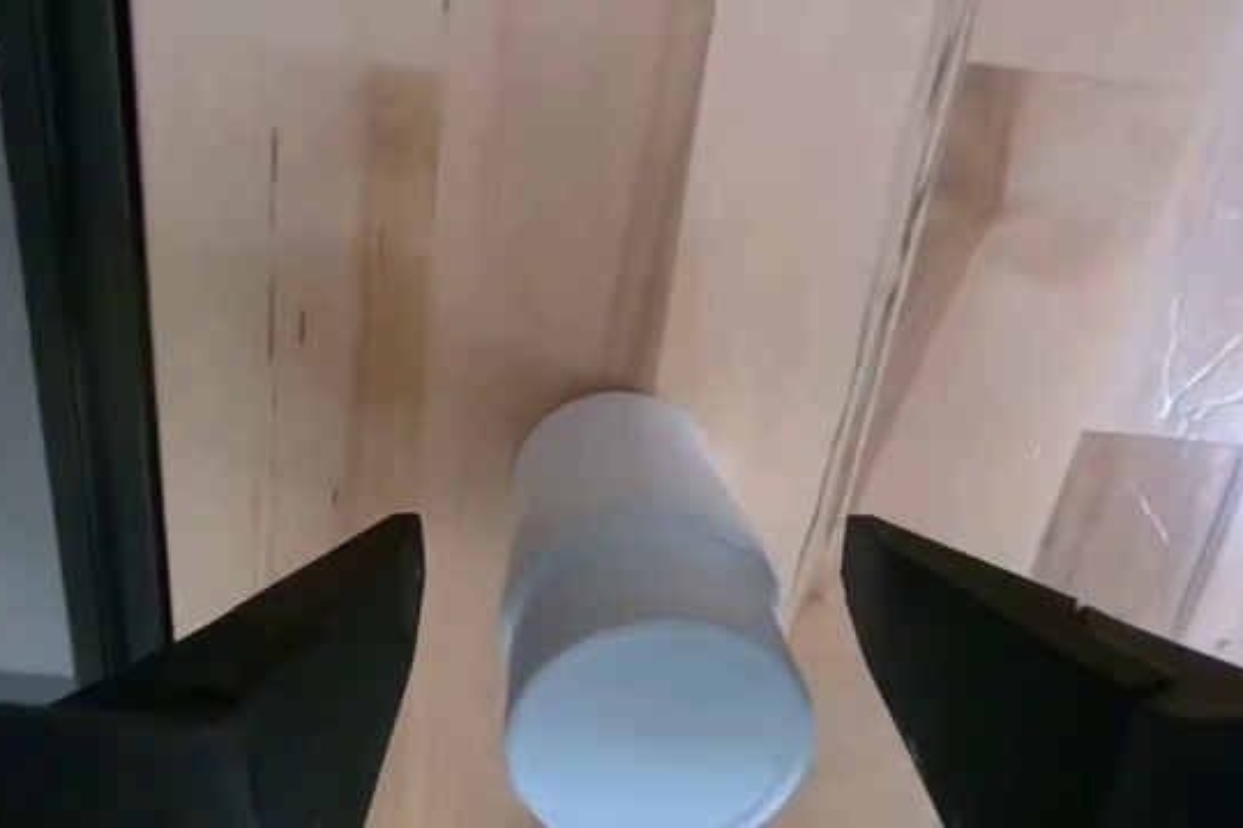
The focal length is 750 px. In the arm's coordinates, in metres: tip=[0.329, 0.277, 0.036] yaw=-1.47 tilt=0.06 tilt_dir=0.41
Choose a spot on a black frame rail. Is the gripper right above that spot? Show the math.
Black frame rail: pixel (65, 344)
Going straight down, the gripper lands at: (646, 541)
Offset right in the picture ≈ -0.105 m
Offset up in the picture ≈ 0.021 m
Picture right, in the arm's axes = (cos(yaw), sin(yaw)) = (cos(-1.47), sin(-1.47)) = (0.101, -0.995)
Picture up, in the arm's axes = (-sin(yaw), cos(yaw)) = (0.995, 0.101)
Move = offset right · picture right + offset up · picture up = -0.105 · (0.101, -0.995) + 0.021 · (0.995, 0.101) = (0.010, 0.107) m
New position = tip + move = (0.329, 0.277) + (0.010, 0.107) = (0.339, 0.384) m
Distance to move = √(0.010² + 0.107²) = 0.107 m
Lined up (within 0.02 m)? 0.107 ≥ 0.02, so no
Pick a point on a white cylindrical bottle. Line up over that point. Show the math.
White cylindrical bottle: pixel (644, 610)
Going straight down, the gripper lands at: (646, 541)
Offset right in the picture ≈ -0.002 m
Offset up in the picture ≈ 0.006 m (measured in the arm's xy plane; from this camera angle, the point appears below the landing spot)
Picture right, in the arm's axes = (cos(yaw), sin(yaw)) = (cos(-1.47), sin(-1.47)) = (0.101, -0.995)
Picture up, in the arm's axes = (-sin(yaw), cos(yaw)) = (0.995, 0.101)
Move = offset right · picture right + offset up · picture up = -0.002 · (0.101, -0.995) + 0.006 · (0.995, 0.101) = (0.006, 0.003) m
New position = tip + move = (0.329, 0.277) + (0.006, 0.003) = (0.335, 0.280) m
Distance to move = √(0.006² + 0.003²) = 0.007 m
Lined up already (within 0.02 m)? 0.007 < 0.02, so yes
